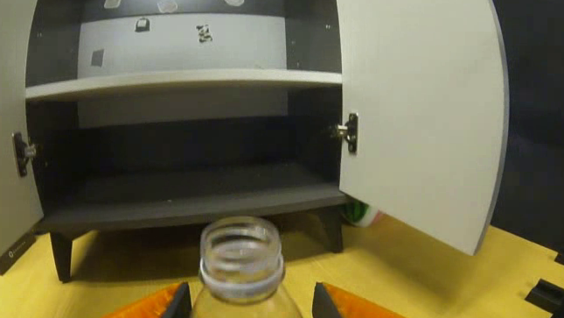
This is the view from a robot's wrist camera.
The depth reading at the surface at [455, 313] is 28.1 cm.
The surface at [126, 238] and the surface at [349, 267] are 40.2 cm apart.
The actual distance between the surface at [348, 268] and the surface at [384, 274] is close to 6.2 cm.
